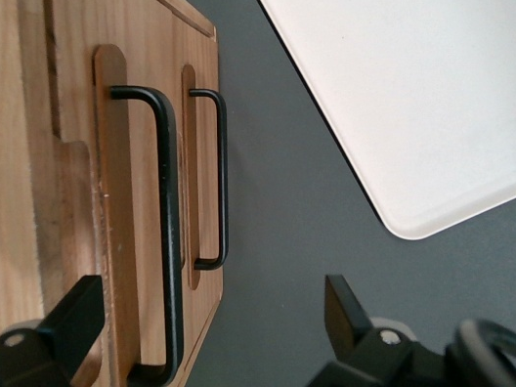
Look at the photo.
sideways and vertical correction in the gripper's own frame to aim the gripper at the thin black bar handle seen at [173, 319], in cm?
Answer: left 2.3 cm and down 4.2 cm
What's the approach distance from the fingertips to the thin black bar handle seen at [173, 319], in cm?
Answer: approx. 4.1 cm
